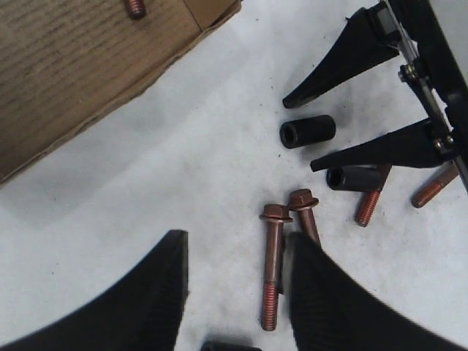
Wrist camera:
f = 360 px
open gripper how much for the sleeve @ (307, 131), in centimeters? 1.7 centimeters
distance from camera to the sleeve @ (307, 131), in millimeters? 224 millimeters
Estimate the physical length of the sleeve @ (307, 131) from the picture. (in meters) 0.038 meters
